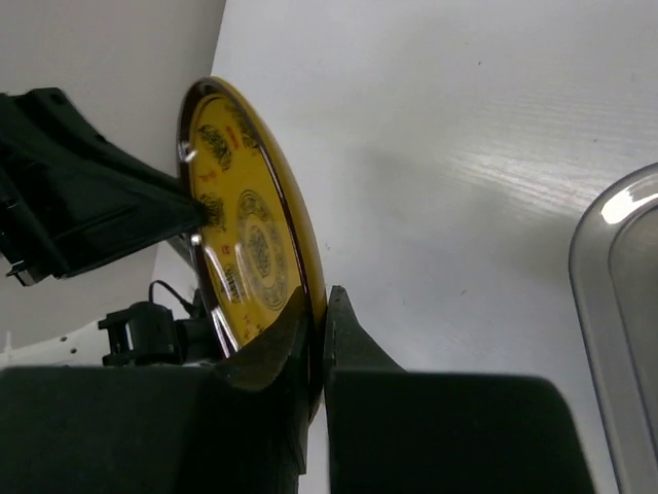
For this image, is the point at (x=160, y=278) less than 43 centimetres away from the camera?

No

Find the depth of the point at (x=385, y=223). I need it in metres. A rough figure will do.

0.38 metres

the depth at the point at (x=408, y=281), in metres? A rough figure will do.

0.35 metres

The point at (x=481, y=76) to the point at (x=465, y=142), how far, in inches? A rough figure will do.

2 inches

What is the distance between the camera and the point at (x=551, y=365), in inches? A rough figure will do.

10 inches

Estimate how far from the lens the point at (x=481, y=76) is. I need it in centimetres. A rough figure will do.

31 centimetres

